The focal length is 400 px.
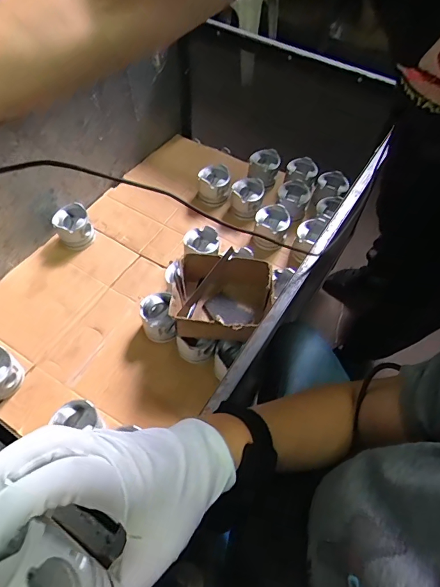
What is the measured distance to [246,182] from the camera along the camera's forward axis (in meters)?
1.126

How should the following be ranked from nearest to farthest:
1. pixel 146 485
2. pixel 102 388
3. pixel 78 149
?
1. pixel 146 485
2. pixel 102 388
3. pixel 78 149

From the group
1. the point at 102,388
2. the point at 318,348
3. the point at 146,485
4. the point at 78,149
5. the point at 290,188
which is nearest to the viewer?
the point at 146,485

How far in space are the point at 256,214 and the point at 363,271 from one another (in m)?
0.495

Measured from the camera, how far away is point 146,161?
129.7cm

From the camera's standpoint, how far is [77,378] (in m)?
0.891

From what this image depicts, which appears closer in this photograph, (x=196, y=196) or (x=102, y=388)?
(x=102, y=388)

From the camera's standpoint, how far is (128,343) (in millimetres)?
932

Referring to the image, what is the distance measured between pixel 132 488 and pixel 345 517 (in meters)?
0.140

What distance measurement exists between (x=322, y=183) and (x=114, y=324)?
692mm

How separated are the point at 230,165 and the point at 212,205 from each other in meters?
0.173

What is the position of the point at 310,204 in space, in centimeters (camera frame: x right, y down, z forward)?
(25.2, -24.7, 112.4)

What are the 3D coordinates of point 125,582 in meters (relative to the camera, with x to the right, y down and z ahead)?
(-0.055, 0.168, 0.234)

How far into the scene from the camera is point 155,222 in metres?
1.134

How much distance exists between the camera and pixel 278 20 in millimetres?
1783

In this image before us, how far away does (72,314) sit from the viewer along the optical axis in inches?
38.61

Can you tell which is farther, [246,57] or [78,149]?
[246,57]

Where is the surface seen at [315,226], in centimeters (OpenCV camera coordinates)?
(25.3, -17.8, 106.6)

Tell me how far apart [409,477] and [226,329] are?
1.821 feet

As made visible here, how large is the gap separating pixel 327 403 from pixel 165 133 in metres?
1.152

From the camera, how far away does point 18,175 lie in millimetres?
925

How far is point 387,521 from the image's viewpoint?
0.794 ft

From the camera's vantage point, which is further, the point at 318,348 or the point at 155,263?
the point at 155,263
